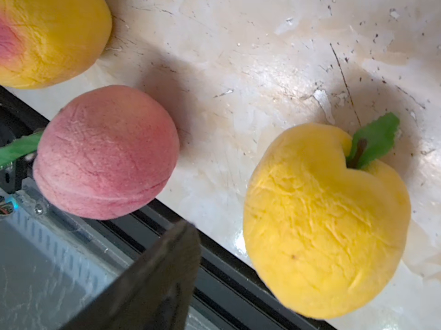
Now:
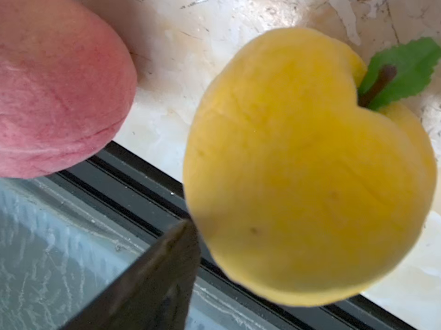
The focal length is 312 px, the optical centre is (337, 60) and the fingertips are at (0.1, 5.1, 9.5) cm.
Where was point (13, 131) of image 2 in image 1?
[104, 183]
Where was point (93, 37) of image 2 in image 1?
[156, 118]
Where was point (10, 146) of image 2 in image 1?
[100, 194]
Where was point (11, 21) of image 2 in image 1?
[111, 110]
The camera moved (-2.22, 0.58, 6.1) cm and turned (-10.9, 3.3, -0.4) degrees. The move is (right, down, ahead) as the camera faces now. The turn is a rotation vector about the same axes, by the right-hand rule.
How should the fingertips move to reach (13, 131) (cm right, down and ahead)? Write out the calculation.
Match in image 1: (104, 183)
Lens distortion: small
Corrected for the turn = (104, 183) rotated by (10.9, -3.3, 0.4) degrees = (88, 121)
Parallax in x = 88 - 13 = 75 px
Pixels from centre = 88 - 337 = -249 px
Depth = (focal length × move right - pixels from centre × move ahead) / parallax = (312 × (-2.22) - (-249) × 6.1) / 75 = (-692.64 - (-1518.9)) / 75 = 826.26 / 75 = 11.0 cm
Right of the camera ≈ -11.4 cm
Down from the camera ≈ 2.3 cm
From the fingertips = (right, down, depth) - fingertips = (-11.4, 2.3, 11.0) - (0.1, 5.1, 9.5) = (-11.5, -2.8, 1.5) cm
Would the fingertips close on that exact spot? no
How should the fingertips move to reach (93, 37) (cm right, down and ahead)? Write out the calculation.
Match in image 1: (156, 118)
Lens distortion: small
Corrected for the turn = (156, 118) rotated by (10.9, -3.3, 0.4) degrees = (134, 58)
Parallax in x = 134 - 93 = 41 px
Pixels from centre = 134 - 337 = -203 px
Depth = (focal length × move right - pixels from centre × move ahead) / parallax = (312 × (-2.22) - (-203) × 6.1) / 41 = (-692.64 - (-1238.3)) / 41 = 545.66 / 41 = 13.3 cm
Right of the camera = (x - centre x) × depth / focal length = (93 - 337) × 13.3 / 312 = -10.4 cm
Down from the camera = (y - centre y) × depth / focal length = (37 - 60) × 13.3 / 312 = -1.0 cm
From the fingertips = (right, down, depth) - fingertips = (-10.4, -1.0, 13.3) - (0.1, 5.1, 9.5) = (-10.5, -6.1, 3.8) cm
Would the fingertips close on that exact spot? no
